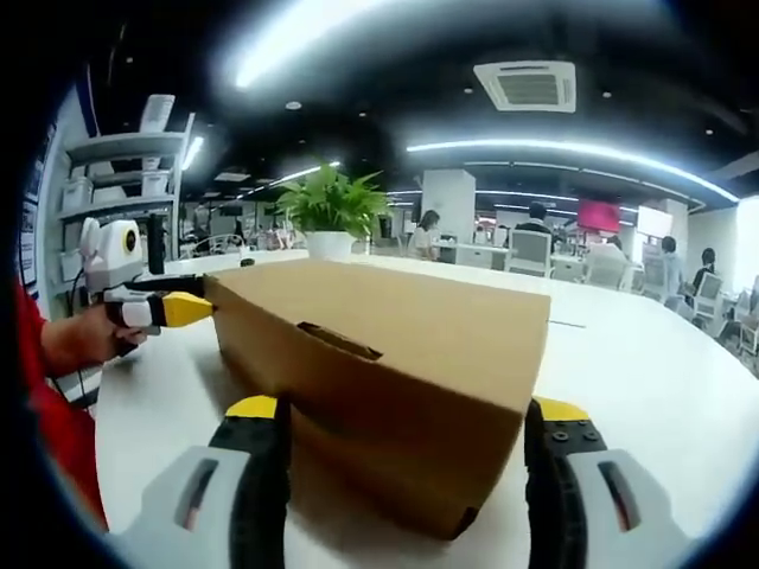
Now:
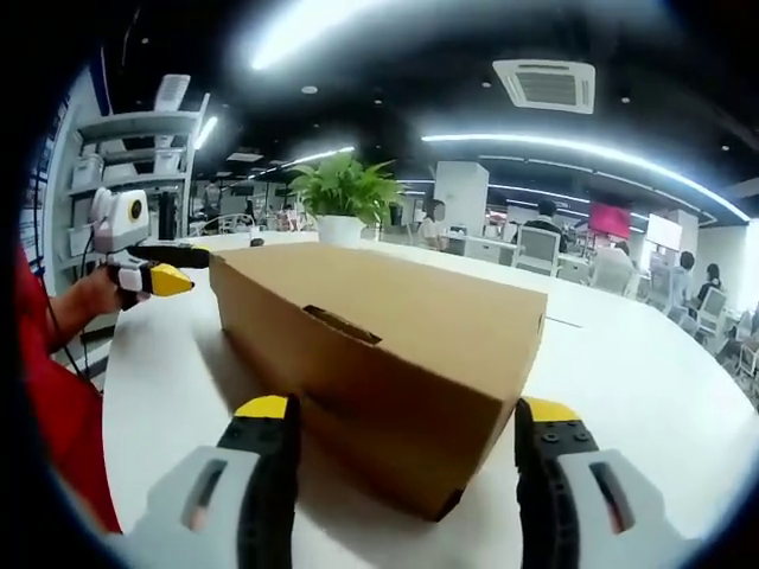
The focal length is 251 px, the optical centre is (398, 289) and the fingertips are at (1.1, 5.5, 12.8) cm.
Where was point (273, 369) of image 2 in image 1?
[269, 386]
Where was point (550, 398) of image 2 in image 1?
[559, 398]
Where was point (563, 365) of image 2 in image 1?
[571, 367]
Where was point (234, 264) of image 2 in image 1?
[226, 284]
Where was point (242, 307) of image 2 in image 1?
[237, 327]
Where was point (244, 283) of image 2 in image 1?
[238, 303]
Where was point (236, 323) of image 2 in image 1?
[232, 342]
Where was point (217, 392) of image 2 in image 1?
[215, 412]
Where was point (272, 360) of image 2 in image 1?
[268, 379]
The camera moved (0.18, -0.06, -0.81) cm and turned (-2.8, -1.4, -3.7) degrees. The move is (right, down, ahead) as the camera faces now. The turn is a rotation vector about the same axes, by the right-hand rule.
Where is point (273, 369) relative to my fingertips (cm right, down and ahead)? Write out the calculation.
In image 1: (269, 386)
Lens distortion: too large to triangulate
Estimated depth ≈ 14.3 cm
Right of the camera ≈ -8.2 cm
Down from the camera ≈ 5.2 cm
From the fingertips = (right, down, depth) − fingertips = (-8.2, 5.2, 14.3) − (1.1, 5.5, 12.8) = (-9.3, -0.3, 1.5) cm
Would closing now pinch that exact spot? no
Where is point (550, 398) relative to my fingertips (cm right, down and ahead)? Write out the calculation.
In image 1: (559, 398)
Lens distortion: too large to triangulate
Estimated depth ≈ 18.7 cm
Right of the camera ≈ 14.3 cm
Down from the camera ≈ 10.3 cm
From the fingertips = (right, down, depth) − fingertips = (14.3, 10.3, 18.7) − (1.1, 5.5, 12.8) = (13.2, 4.8, 5.9) cm
Would closing now pinch that exact spot? no
